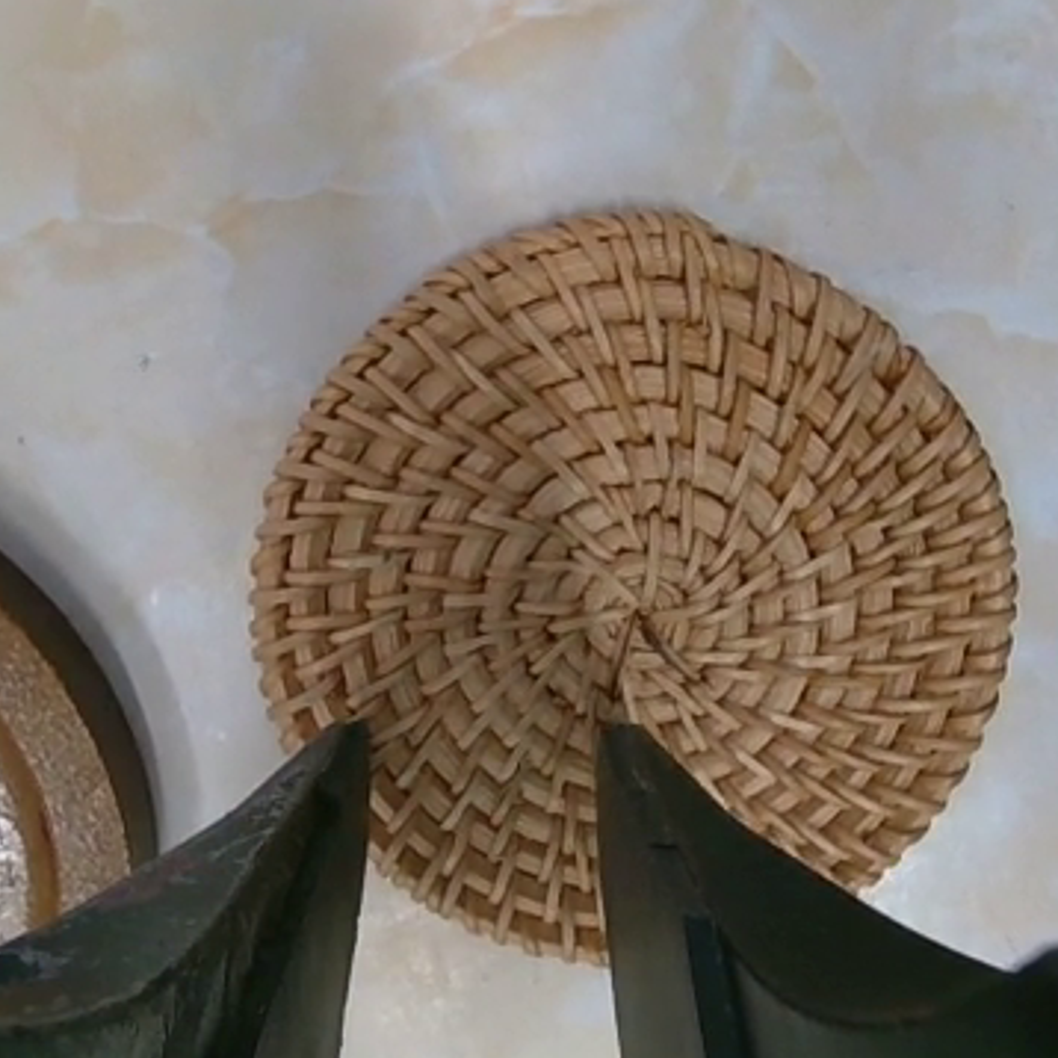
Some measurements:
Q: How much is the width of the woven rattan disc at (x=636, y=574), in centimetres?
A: A grasp on the woven rattan disc at (x=636, y=574) requires a jaw opening of about 9.9 cm.
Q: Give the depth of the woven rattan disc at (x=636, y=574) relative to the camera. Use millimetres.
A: The range from the camera to the woven rattan disc at (x=636, y=574) is 148 mm.
